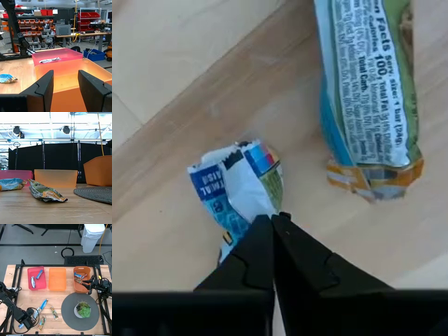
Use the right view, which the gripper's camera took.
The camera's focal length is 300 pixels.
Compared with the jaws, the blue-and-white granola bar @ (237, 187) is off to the left.
